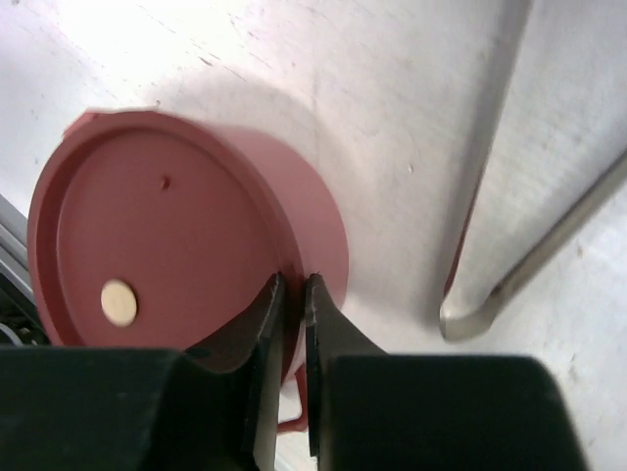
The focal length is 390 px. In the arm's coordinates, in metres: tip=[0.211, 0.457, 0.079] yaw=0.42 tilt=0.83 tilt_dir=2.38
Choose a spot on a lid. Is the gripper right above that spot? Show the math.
Lid: at (160, 233)
Going straight down, the gripper lands at: (297, 283)
Offset right in the image ≈ -0.066 m
Offset up in the image ≈ 0.016 m
Image right, in the arm's axes = (cos(yaw), sin(yaw)) = (cos(0.42), sin(0.42)) = (0.913, 0.408)
Image up, in the arm's axes = (-sin(yaw), cos(yaw)) = (-0.408, 0.913)
Move = offset right * image right + offset up * image up = -0.066 * (0.913, 0.408) + 0.016 * (-0.408, 0.913) = (-0.067, -0.012) m
Target = tip + move = (0.211, 0.457) + (-0.067, -0.012) = (0.144, 0.445) m
Length of the move = sqrt((-0.067)^2 + (-0.012)^2) = 0.068 m
Lined up (within 0.02 m)? 0.068 >= 0.02, so no
